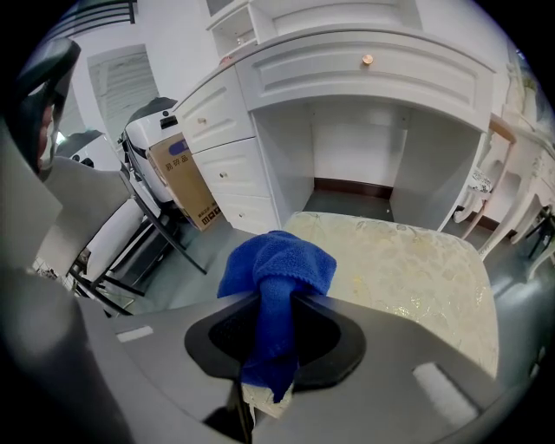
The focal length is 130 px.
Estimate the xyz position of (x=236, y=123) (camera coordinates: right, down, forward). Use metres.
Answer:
(-0.131, -0.312, 0.332)

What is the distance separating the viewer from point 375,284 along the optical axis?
0.341ft

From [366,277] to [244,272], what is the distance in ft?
0.382

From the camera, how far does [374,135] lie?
0.588m

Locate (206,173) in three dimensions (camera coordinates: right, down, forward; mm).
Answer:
(-351, -250, 567)

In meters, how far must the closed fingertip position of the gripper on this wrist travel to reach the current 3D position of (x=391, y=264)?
0.128

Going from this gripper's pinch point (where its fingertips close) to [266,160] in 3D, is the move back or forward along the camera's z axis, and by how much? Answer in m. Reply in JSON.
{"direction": "forward", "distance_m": 0.307}

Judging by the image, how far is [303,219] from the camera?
0.616ft

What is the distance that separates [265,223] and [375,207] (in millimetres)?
739

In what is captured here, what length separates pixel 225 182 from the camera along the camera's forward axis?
1.812 feet

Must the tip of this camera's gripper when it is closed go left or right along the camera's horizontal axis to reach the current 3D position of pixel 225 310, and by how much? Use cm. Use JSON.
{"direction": "left", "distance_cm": 2.5}

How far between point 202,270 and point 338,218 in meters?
0.742

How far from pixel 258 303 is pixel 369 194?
1.062 m

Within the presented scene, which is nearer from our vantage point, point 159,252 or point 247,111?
point 247,111

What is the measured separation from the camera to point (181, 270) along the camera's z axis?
0.707 metres

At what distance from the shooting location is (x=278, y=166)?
487 mm

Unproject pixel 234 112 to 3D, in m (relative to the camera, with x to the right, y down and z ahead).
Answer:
(-0.131, -0.334, 0.305)

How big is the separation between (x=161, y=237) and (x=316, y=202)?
3.831ft

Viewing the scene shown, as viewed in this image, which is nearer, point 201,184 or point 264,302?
point 264,302

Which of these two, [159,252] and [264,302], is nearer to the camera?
[264,302]

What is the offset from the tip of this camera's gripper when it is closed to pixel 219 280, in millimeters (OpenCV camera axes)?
(-302, 236, 515)

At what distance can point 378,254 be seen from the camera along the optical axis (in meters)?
0.124

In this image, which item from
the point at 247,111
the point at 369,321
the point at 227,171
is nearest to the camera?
the point at 369,321

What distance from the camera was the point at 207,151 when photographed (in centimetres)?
45.9

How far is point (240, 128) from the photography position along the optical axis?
0.341 m

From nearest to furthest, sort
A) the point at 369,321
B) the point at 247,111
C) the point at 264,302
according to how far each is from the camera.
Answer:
the point at 369,321 → the point at 264,302 → the point at 247,111

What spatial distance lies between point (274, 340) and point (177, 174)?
3.183 feet
